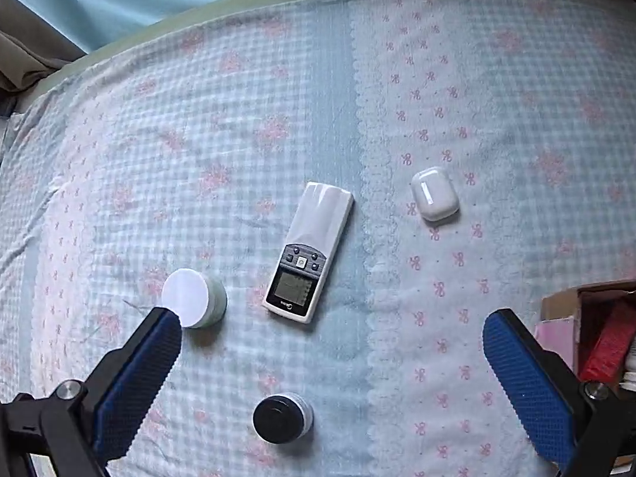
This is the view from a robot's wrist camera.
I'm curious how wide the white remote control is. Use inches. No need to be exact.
approximately 2 in
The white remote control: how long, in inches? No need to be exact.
approximately 6 in
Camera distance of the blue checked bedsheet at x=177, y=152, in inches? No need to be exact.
approximately 20 in
